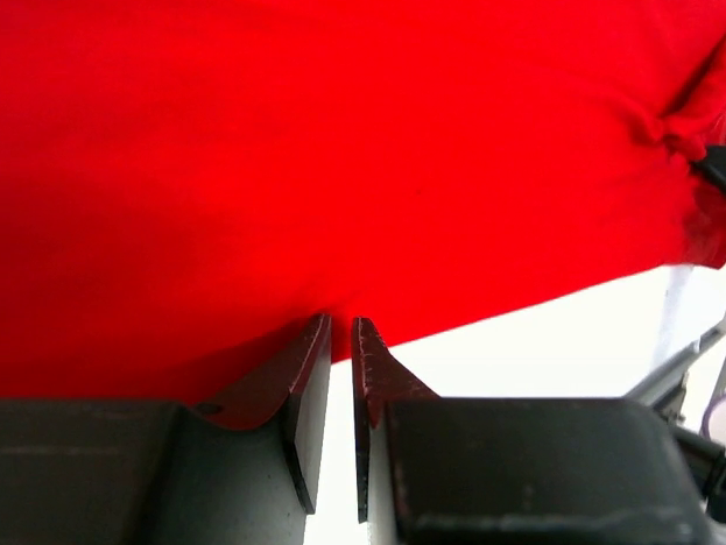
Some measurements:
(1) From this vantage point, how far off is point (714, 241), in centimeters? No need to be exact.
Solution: 41 cm
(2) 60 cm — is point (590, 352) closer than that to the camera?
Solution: yes
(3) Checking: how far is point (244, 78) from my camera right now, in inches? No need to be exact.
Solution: 4 in
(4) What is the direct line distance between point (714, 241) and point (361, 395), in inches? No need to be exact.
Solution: 18 in
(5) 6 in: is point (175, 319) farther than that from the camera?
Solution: no
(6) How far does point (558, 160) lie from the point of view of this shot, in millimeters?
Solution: 207 mm
